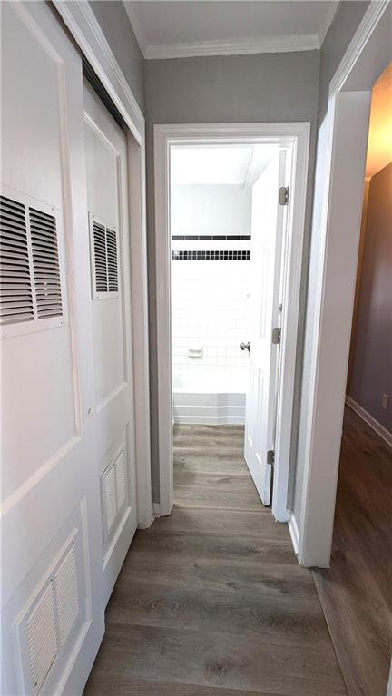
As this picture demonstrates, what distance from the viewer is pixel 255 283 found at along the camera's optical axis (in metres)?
2.13

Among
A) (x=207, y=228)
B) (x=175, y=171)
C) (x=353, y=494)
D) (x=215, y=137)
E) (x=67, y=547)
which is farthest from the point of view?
(x=207, y=228)

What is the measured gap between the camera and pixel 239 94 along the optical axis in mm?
1448

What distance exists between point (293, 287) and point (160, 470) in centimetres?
126

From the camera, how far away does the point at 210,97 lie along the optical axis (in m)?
1.46

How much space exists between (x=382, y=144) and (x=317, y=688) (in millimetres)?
3382

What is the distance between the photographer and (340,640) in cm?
119

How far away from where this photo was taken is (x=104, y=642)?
1171 mm

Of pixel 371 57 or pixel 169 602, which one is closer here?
pixel 371 57

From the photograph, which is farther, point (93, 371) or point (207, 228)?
point (207, 228)

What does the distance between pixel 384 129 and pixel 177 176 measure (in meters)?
1.77

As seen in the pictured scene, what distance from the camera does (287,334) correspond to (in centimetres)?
161

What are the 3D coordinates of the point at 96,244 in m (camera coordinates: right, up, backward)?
(-0.37, 0.38, -1.13)

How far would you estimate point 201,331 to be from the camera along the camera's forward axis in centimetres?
362

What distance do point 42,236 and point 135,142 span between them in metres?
0.94

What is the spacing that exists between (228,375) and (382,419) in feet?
5.33

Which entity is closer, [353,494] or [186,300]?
[353,494]

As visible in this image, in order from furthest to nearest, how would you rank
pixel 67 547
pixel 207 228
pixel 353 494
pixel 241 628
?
pixel 207 228 → pixel 353 494 → pixel 241 628 → pixel 67 547

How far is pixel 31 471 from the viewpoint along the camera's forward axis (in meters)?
0.72

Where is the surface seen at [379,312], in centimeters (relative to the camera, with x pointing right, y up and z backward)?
(182, 35, -304)

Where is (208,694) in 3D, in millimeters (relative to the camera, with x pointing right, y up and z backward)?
(41, -1151, -1021)

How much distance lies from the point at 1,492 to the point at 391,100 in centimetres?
270

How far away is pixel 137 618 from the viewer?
4.12 feet
